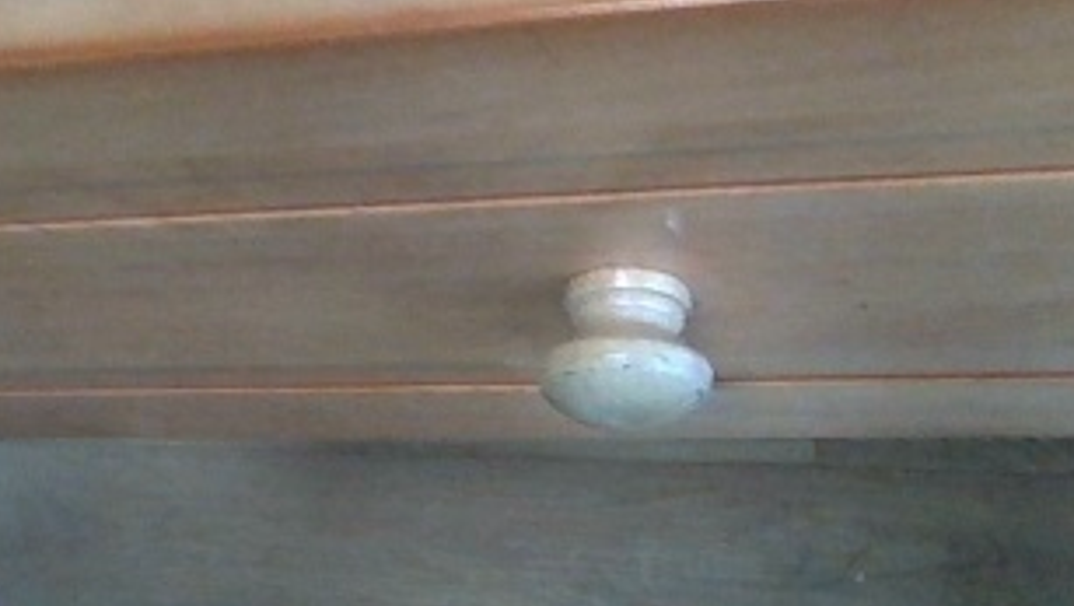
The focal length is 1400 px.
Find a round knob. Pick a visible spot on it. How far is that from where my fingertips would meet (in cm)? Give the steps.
Where the fingertips would meet: at (531, 547), depth ≈ 10.0 cm
Round knob: at (624, 373), depth ≈ 18.9 cm
Ahead = object depth − fingertip depth = 18.9 − 10.0 = 8.9 cm
Right of the fingertips ≈ 2.0 cm
Down from the fingertips ≈ -0.4 cm
Total distance = √(ahead² + right² + down²) = √(8.9² + 2.0² + (-0.4)²) = 9.1 cm
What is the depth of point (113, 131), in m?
0.178
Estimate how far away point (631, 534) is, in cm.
52.5
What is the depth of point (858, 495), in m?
0.507
